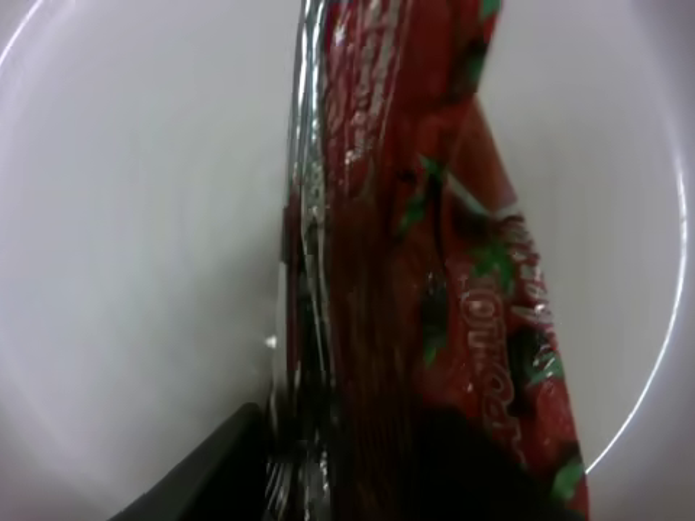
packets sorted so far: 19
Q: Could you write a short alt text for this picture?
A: Blurry close-up of a shiny red packet over a round white dish.
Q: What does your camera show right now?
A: A shiny, crumpled red packet with green markings lies over a round white surface, with the dark tips of a gripper at the bottom.
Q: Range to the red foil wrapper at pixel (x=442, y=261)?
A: 89 millimetres
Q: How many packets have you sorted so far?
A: 19 packets
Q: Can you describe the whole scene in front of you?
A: A glossy red packet with green leaf-like shapes and pale lettering runs from the top of the view down to the bottom. Behind it is a smooth, round white surface with a bright curved rim, like a plate or bowl. Dark gripper parts reach in from the bottom edge, and the picture is rather blurry.
